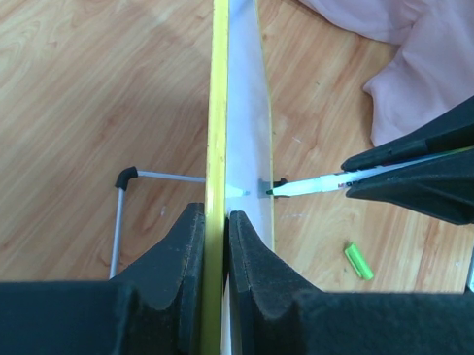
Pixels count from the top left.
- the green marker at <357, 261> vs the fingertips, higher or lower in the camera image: lower
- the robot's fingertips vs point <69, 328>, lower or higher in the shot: higher
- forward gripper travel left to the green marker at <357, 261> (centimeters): 12.6
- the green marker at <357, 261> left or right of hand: right
